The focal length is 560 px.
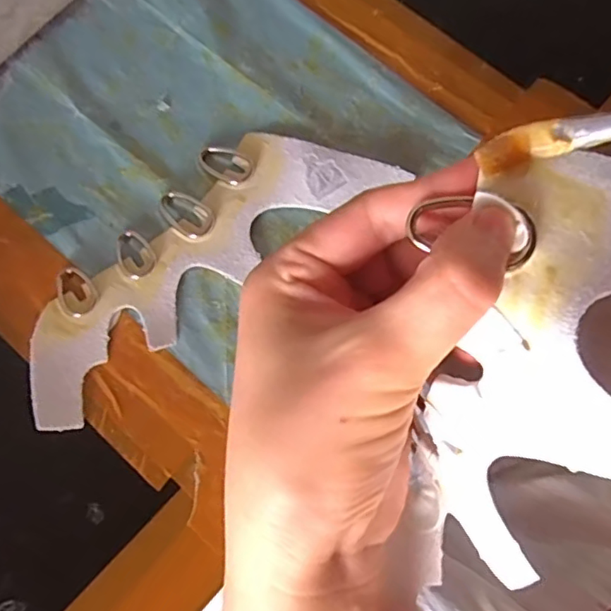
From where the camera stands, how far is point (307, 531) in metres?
0.140

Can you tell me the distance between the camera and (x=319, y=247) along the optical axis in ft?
0.541

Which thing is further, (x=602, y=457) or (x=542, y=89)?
(x=542, y=89)

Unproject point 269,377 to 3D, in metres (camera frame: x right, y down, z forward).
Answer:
(-0.010, 0.019, 0.152)

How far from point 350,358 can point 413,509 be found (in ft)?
0.302

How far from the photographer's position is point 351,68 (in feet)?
1.090

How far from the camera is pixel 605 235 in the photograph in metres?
0.153

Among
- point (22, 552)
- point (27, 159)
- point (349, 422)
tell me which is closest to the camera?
point (349, 422)

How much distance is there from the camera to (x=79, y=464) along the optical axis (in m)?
0.270

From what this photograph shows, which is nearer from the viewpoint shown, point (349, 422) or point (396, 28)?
point (349, 422)

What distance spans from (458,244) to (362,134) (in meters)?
0.199

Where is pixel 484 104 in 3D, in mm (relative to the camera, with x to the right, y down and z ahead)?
(103, -116, 325)

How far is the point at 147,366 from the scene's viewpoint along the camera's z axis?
28.3cm

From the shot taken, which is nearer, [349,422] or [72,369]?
[349,422]

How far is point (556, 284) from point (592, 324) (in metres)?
1.070

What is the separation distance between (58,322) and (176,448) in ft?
0.290

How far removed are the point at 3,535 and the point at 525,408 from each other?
0.795ft

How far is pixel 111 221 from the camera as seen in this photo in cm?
30.5

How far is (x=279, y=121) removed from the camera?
0.318 m

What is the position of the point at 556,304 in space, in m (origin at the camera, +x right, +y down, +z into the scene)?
(0.065, 0.000, 0.145)

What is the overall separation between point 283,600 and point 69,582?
16.0cm

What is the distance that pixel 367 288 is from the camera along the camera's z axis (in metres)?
0.182

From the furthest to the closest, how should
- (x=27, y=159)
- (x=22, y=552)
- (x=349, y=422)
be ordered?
(x=27, y=159)
(x=22, y=552)
(x=349, y=422)
